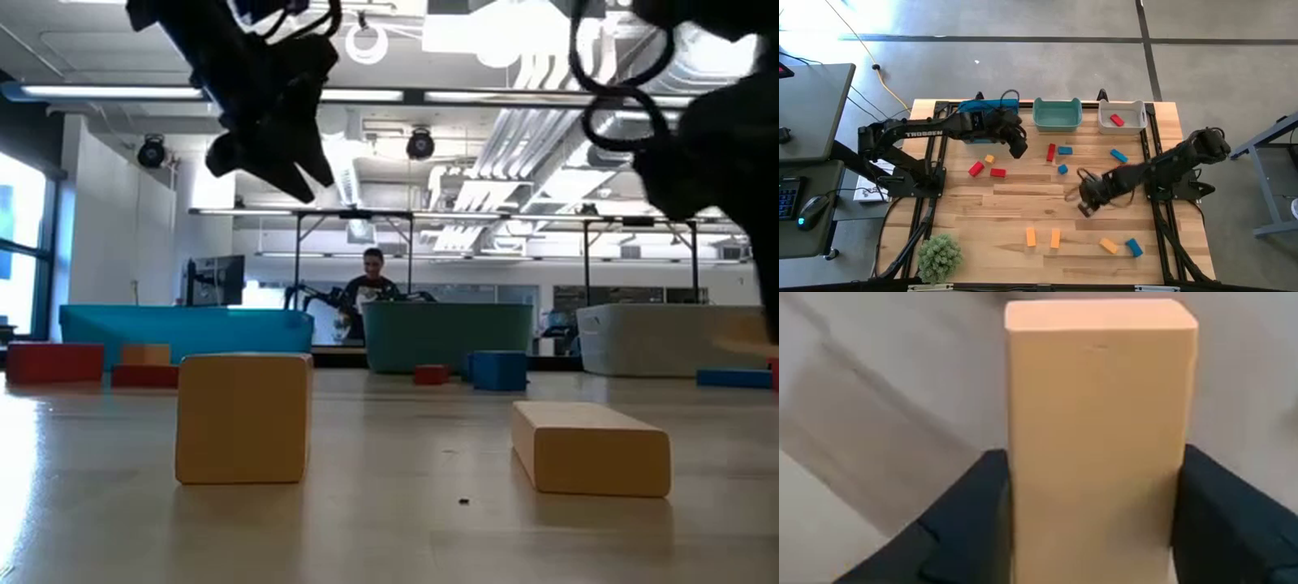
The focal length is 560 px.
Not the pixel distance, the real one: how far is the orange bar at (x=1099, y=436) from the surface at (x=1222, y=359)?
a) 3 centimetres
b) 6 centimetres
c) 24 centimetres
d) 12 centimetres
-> b) 6 centimetres
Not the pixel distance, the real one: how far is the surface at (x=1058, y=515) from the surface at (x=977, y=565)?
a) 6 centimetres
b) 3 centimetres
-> b) 3 centimetres
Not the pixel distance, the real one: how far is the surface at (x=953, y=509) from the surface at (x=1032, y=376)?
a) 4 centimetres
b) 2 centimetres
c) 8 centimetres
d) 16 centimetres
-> b) 2 centimetres
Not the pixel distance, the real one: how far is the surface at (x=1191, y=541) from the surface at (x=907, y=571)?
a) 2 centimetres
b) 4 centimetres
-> b) 4 centimetres
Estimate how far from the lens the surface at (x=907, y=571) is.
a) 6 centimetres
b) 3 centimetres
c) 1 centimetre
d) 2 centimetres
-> a) 6 centimetres
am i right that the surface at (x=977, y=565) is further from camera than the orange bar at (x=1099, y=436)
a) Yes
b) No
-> b) No
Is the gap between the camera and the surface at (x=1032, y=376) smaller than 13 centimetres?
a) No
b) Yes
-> b) Yes
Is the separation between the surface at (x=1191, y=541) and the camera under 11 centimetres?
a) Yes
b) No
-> a) Yes
